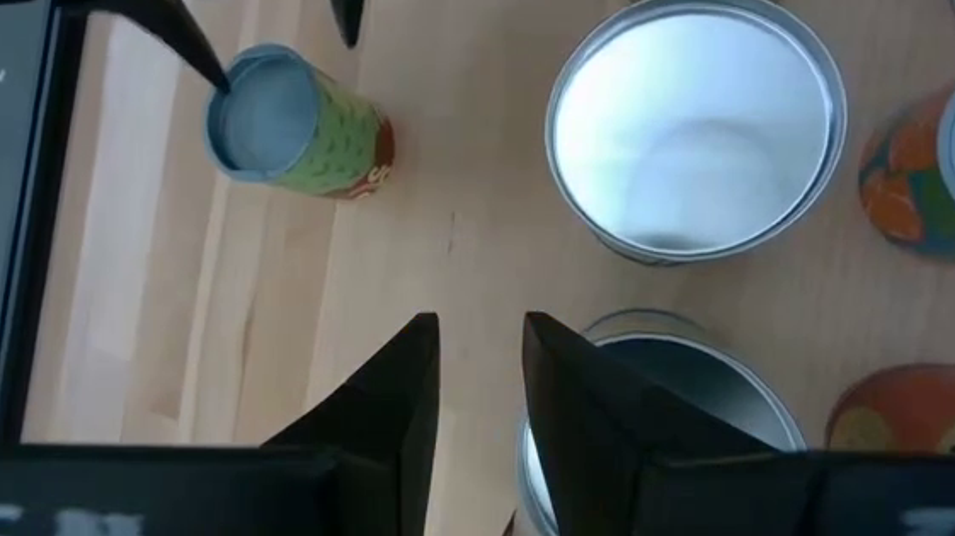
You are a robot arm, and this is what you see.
In the left-right direction, how far is the carrot can at (911, 179) from the fingers? [centimetres] No need to be exact. Use signs: + is right. -> 14
In the left-right direction, how far is the soup can at (697, 130) from the fingers? [centimetres] No need to be exact. Positive means right. -> 6
Suppose you drive the end effector forward by 20 cm. Would you still come up short of the carrot can at (911, 179)? -> no
Determine the vertical component, in the gripper camera image, of the soup can at (697, 130)'s offset from the gripper's pointing line. [centimetres] No need to be exact. Count up as positive. -> 3
